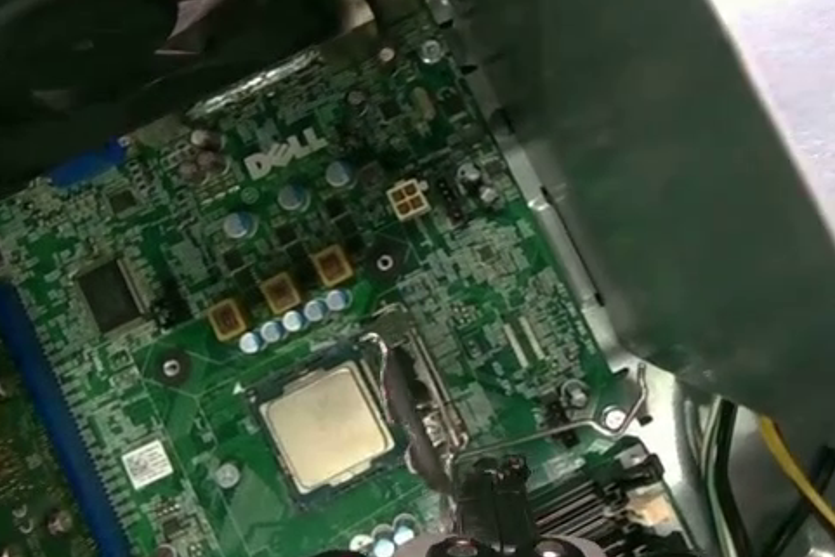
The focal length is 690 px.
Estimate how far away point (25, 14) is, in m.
0.11
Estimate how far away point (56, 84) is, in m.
0.14
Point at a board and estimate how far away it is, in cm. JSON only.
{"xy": [355, 151], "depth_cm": 22.4}
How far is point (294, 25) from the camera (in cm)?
16.4
